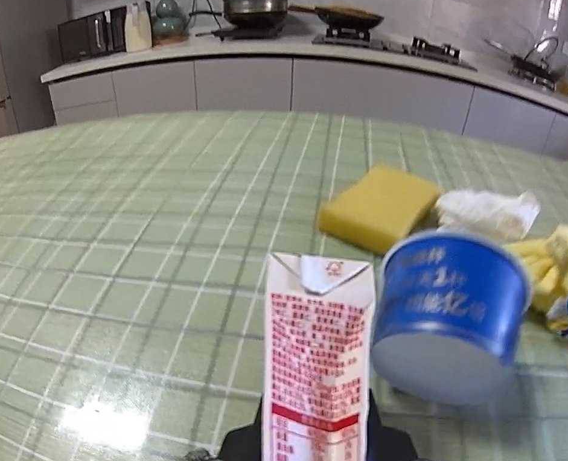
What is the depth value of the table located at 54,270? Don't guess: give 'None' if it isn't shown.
24.9 centimeters.

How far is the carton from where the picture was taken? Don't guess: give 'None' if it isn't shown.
9.2 centimeters.

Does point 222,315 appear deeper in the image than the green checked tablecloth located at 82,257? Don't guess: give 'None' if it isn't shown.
No.

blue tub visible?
Yes.

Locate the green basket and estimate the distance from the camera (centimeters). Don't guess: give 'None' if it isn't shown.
None

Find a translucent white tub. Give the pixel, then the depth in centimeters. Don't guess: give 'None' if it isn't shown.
None

